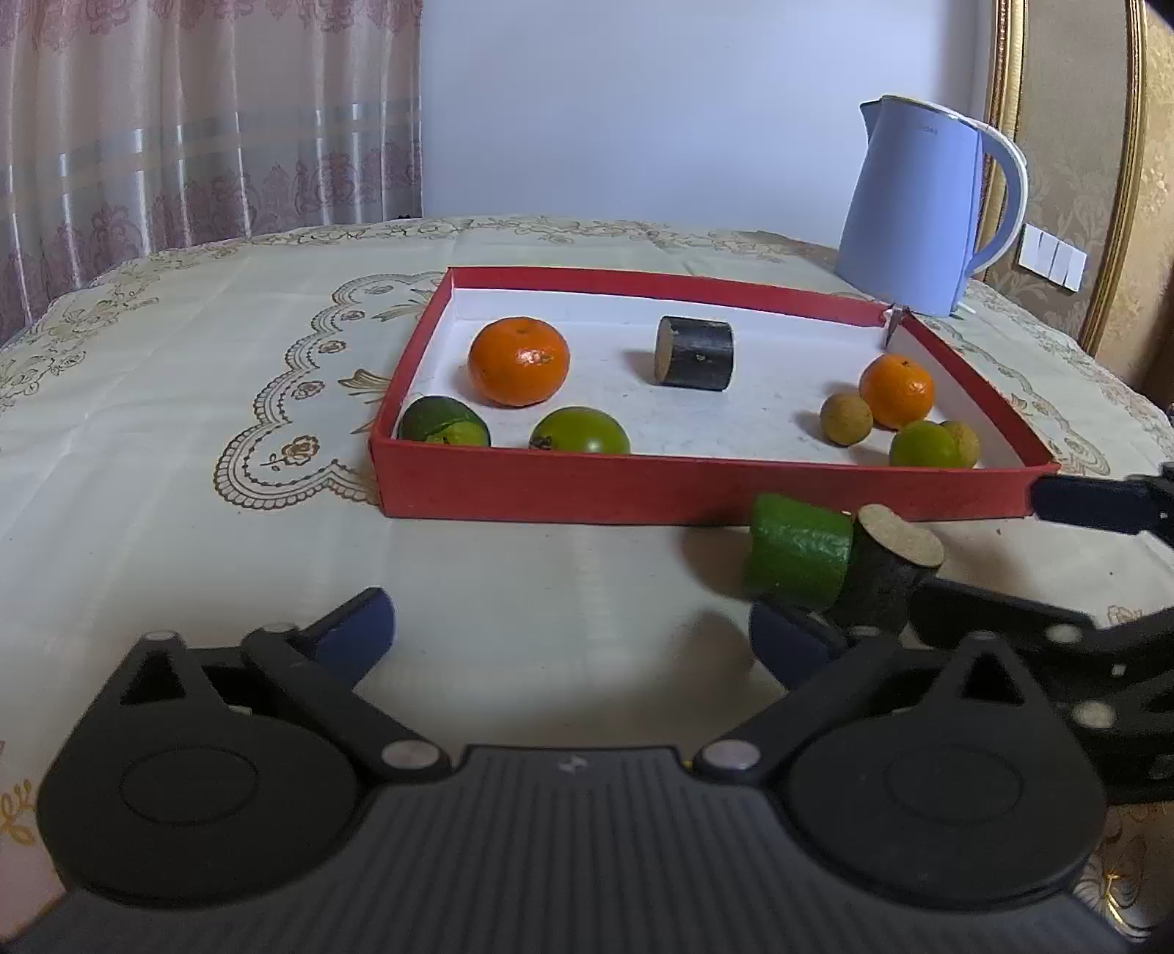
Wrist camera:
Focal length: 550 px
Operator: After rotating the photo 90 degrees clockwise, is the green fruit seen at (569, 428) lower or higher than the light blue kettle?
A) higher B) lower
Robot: A
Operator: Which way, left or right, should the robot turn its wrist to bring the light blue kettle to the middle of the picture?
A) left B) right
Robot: B
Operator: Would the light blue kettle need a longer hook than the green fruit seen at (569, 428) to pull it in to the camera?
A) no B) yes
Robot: B
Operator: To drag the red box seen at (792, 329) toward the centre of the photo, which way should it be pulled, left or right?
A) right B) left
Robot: B
